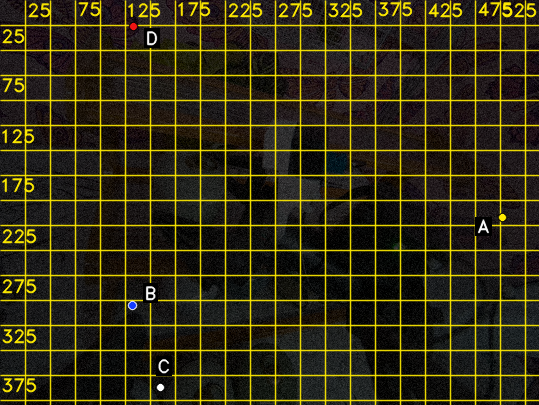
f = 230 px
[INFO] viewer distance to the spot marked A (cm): 62.0
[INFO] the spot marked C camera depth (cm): 28.8
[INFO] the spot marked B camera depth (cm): 33.0
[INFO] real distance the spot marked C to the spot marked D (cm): 55.2
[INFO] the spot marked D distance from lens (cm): 39.6
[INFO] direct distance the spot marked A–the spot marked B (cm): 86.0
